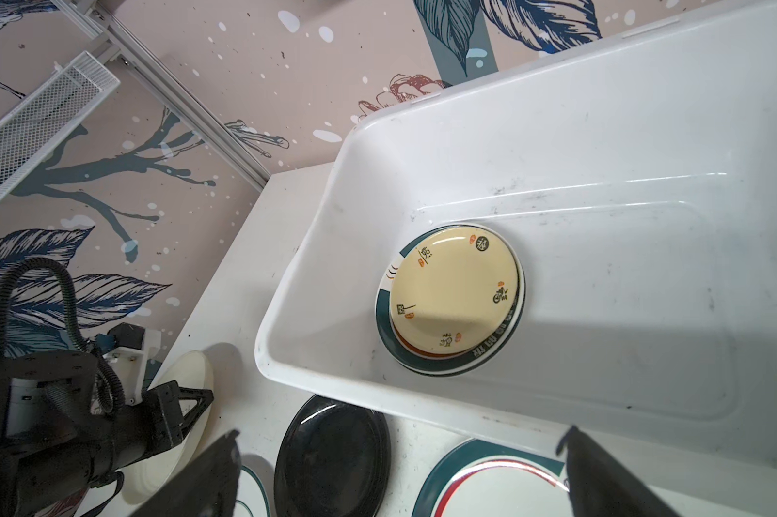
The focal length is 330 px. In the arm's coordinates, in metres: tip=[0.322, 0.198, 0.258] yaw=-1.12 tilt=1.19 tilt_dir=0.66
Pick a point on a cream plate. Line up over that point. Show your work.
Cream plate: pixel (455, 286)
Where the gripper would land: (540, 502)
Error right in the image ≈ -0.041 m
Error up in the image ≈ 0.197 m
Image right, in the arm's axes = (cos(yaw), sin(yaw)) = (cos(-1.12), sin(-1.12)) = (0.436, -0.900)
Image up, in the arm's axes = (-sin(yaw), cos(yaw)) = (0.900, 0.436)
Move = error right × image right + error up × image up = -0.041 × (0.436, -0.900) + 0.197 × (0.900, 0.436) = (0.159, 0.123) m
New position = tip + move = (0.322, 0.198) + (0.159, 0.123) = (0.481, 0.321) m
Length of the move = √(0.159² + 0.123²) = 0.201 m
Already lined up (within 0.02 m)? 0.201 ≥ 0.02, so no
